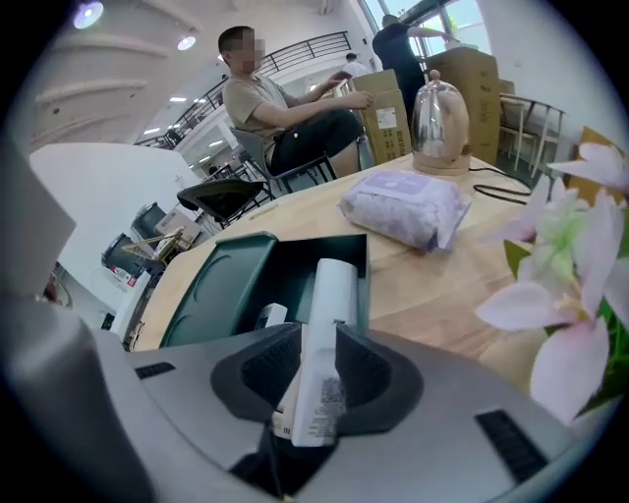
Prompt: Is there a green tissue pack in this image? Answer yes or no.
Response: no

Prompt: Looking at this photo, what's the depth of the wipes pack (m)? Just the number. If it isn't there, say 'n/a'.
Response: 0.161

